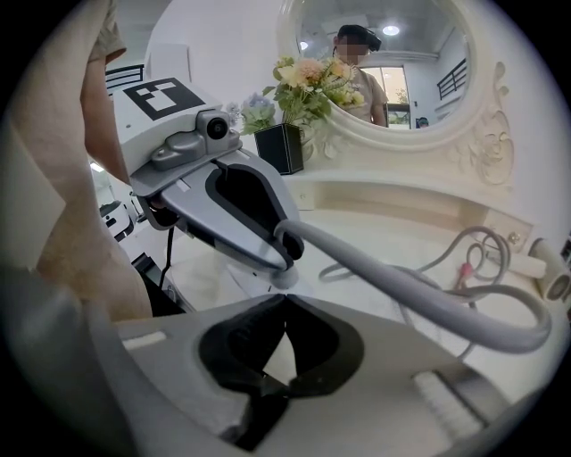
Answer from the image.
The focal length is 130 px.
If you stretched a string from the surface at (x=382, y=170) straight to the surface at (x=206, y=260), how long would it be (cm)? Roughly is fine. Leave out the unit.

46

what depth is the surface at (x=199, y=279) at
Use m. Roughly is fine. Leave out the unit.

0.21

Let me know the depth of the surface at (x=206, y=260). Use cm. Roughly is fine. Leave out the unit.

25

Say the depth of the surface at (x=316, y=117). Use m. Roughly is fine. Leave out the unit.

0.25

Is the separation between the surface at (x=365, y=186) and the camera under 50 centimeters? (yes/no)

yes

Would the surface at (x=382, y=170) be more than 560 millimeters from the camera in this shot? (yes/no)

no

